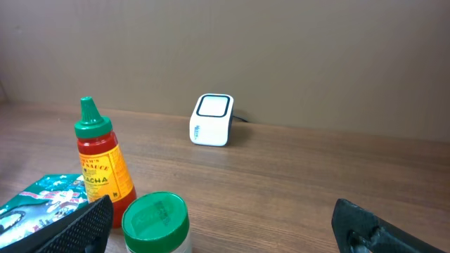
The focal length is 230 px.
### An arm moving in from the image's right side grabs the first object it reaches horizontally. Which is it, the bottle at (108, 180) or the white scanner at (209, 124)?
The white scanner

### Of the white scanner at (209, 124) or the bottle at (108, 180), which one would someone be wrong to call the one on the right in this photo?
The bottle

